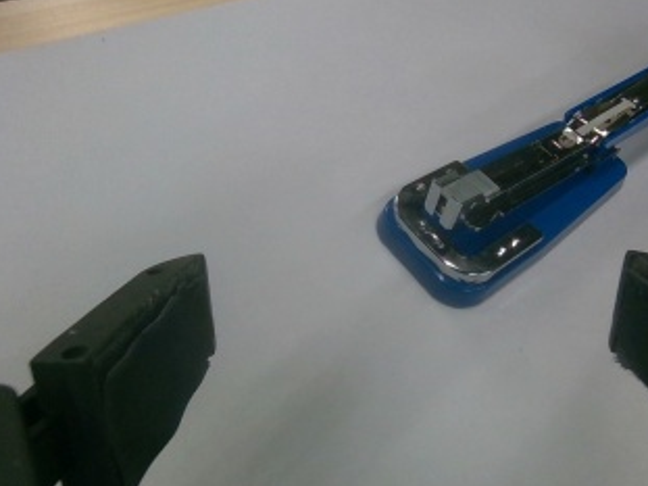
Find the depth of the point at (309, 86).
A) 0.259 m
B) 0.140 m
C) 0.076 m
A
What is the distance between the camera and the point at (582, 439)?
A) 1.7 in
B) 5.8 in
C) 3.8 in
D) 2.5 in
B
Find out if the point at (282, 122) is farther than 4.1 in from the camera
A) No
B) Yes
B
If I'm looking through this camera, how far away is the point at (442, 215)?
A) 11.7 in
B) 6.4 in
B
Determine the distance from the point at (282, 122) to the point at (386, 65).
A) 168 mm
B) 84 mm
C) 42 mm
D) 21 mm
B
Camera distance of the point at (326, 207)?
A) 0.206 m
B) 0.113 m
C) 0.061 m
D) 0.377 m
A
